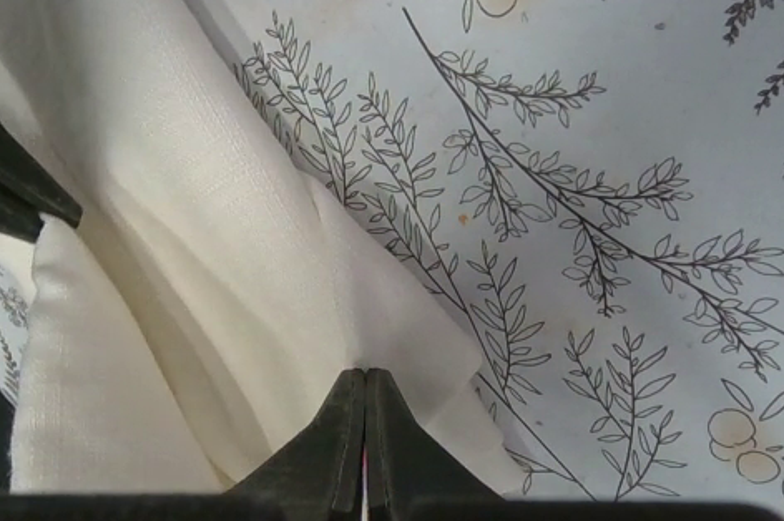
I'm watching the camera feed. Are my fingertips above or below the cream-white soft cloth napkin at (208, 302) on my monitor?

Below

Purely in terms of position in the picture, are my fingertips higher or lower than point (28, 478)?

Higher

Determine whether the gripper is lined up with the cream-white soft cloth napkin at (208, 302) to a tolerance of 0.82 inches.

No

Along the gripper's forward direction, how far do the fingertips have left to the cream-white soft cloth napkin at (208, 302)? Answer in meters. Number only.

0.031

